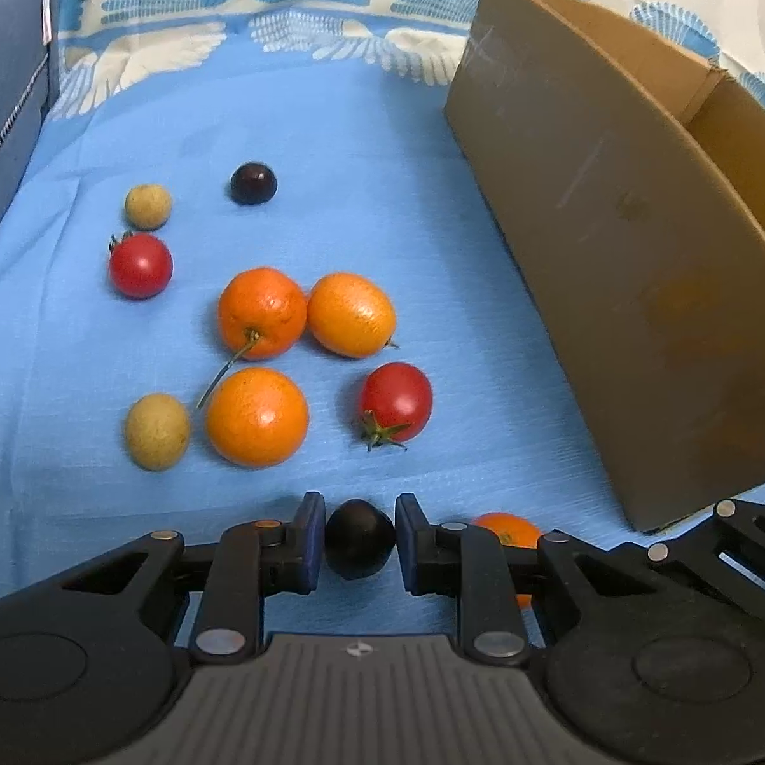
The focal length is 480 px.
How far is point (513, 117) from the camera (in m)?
0.24
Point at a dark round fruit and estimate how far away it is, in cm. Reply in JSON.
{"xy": [360, 531], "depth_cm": 14.1}
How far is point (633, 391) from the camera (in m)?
0.19
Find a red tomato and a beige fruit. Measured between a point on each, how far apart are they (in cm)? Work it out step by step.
Red tomato: pixel (395, 402), depth ≈ 18.6 cm
Beige fruit: pixel (158, 428), depth ≈ 16.7 cm
Gap across the image ≈ 9.0 cm
Depth gap = 18.6 − 16.7 = 1.9 cm
Total distance = √(gap across the image² + depth gap²) = √(9.0² + 1.9²) = 9.2 cm
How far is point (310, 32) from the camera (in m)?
0.38
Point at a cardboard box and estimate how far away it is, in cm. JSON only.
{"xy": [702, 279], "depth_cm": 14.2}
